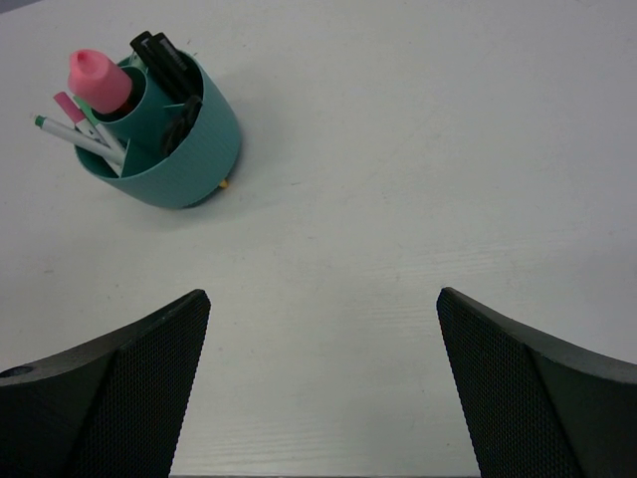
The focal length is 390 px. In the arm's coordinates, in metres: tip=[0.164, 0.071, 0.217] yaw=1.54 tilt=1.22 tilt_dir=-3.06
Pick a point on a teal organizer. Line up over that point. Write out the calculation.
Teal organizer: at (175, 181)
Spot straight below the gripper: (392, 341)
Gap right in the picture: about -0.190 m
Gap up in the picture: about 0.146 m
Picture right, in the arm's axes = (cos(yaw), sin(yaw)) = (cos(1.54), sin(1.54)) = (0.031, 1.000)
Picture up, in the arm's axes = (-sin(yaw), cos(yaw)) = (-1.000, 0.031)
Move = gap right * picture right + gap up * picture up = -0.190 * (0.031, 1.000) + 0.146 * (-1.000, 0.031) = (-0.152, -0.185) m
New position = tip + move = (0.164, 0.071) + (-0.152, -0.185) = (0.012, -0.114) m
Distance to move = sqrt((-0.152)^2 + (-0.185)^2) = 0.239 m
Lined up before the move (within 0.02 m)? 0.239 >= 0.02, so no
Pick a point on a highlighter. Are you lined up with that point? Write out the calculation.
Highlighter: at (96, 79)
Spot straight below the gripper: (392, 341)
Gap right in the picture: about -0.208 m
Gap up in the picture: about 0.197 m
Picture right, in the arm's axes = (cos(yaw), sin(yaw)) = (cos(1.54), sin(1.54)) = (0.031, 1.000)
Picture up, in the arm's axes = (-sin(yaw), cos(yaw)) = (-1.000, 0.031)
Move = gap right * picture right + gap up * picture up = -0.208 * (0.031, 1.000) + 0.197 * (-1.000, 0.031) = (-0.203, -0.202) m
New position = tip + move = (0.164, 0.071) + (-0.203, -0.202) = (-0.039, -0.131) m
Distance to move = sqrt((-0.203)^2 + (-0.202)^2) = 0.286 m
Lined up (within 0.02 m)? 0.286 >= 0.02, so no
